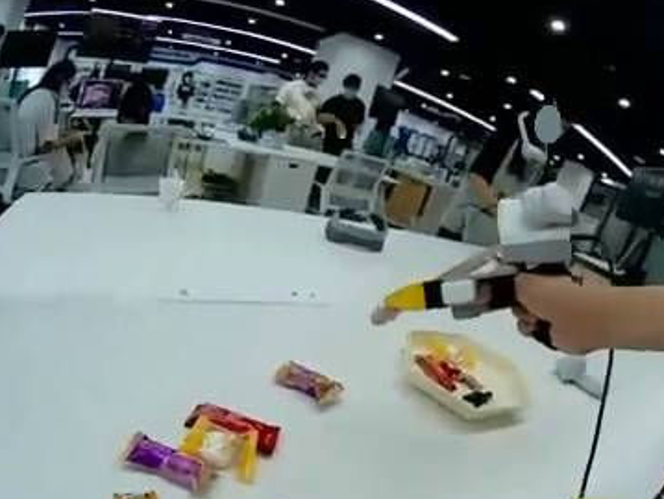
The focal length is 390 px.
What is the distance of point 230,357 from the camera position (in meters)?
0.473

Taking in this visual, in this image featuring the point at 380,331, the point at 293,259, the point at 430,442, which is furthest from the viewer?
the point at 293,259

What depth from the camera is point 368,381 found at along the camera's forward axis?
49.5 cm

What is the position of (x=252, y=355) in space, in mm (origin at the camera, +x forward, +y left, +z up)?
(488, 106, -132)

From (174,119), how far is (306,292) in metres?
5.982

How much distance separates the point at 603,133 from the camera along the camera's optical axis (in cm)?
457.8

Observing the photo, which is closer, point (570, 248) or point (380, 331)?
point (570, 248)

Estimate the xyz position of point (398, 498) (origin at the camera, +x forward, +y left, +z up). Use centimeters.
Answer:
(31.4, -5.5, -23.4)

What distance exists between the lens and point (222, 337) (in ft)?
1.675

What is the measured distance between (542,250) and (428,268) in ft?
2.531

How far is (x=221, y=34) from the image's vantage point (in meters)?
5.509

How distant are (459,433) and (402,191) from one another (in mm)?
4671

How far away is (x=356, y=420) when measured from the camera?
41.4 centimetres

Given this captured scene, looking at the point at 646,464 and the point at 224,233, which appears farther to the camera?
the point at 224,233

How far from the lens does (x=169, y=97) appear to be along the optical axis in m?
5.562

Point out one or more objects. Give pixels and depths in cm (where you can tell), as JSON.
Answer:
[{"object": "pale container", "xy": [505, 372], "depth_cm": 57.1}, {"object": "cable", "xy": [596, 433]}]

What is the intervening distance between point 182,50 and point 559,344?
21.982 ft

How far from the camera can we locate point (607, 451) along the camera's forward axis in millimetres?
427
